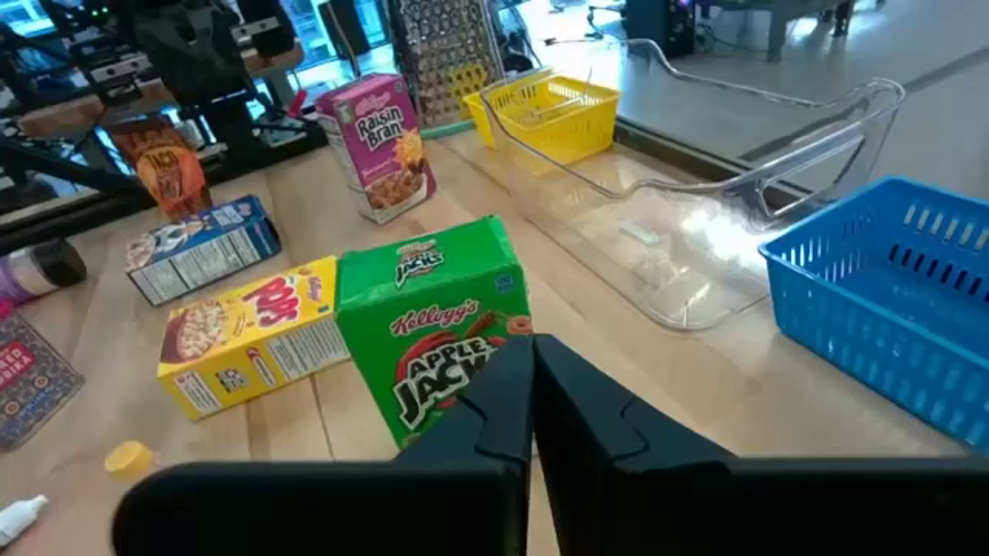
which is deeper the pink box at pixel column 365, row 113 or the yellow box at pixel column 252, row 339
The pink box
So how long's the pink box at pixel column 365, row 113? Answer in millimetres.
~126 millimetres
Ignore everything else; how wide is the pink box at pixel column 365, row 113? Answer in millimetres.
~78 millimetres
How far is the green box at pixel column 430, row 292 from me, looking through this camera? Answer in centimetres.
~19.1 centimetres
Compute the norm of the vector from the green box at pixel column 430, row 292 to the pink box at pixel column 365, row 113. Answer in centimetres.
~30.6 centimetres
